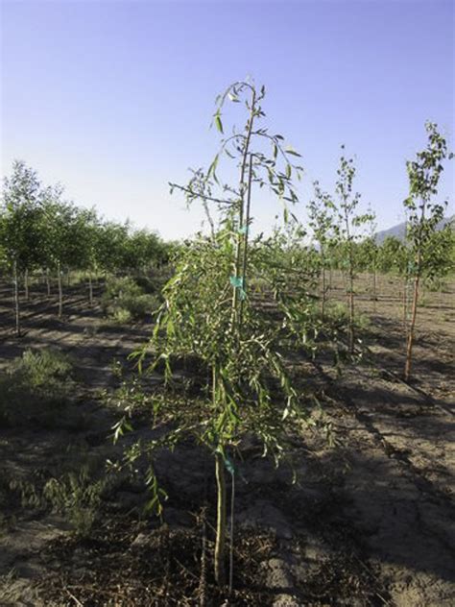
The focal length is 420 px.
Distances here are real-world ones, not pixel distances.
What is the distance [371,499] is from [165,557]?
9.67 feet

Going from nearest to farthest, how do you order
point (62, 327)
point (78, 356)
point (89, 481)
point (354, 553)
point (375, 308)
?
1. point (354, 553)
2. point (89, 481)
3. point (78, 356)
4. point (62, 327)
5. point (375, 308)

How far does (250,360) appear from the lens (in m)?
3.21

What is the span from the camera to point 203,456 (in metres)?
7.03

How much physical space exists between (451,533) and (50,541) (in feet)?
15.7

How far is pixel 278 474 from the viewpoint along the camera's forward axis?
6500 mm

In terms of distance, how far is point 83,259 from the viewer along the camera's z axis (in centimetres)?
2212

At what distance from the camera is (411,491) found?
6062mm

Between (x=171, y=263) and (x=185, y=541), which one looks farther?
(x=185, y=541)

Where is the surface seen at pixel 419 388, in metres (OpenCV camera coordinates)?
(4.89, 2.16, 10.68)

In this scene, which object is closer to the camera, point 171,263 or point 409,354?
point 171,263

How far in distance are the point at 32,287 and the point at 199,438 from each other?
32085mm

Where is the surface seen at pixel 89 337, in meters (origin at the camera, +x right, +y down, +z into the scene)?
(-5.39, 1.33, 16.44)

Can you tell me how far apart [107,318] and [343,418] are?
1451cm

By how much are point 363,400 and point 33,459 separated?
7007 millimetres

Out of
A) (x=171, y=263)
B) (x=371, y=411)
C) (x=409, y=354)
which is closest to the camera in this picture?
(x=171, y=263)

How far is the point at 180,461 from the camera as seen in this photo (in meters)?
6.83

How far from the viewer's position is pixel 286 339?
334cm

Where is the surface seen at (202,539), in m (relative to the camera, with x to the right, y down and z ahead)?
(-0.30, 2.76, 4.93)

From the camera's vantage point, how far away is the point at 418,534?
16.8ft

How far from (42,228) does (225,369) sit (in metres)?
17.7

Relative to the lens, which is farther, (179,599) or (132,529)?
(132,529)

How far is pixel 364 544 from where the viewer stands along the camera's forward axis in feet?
16.2
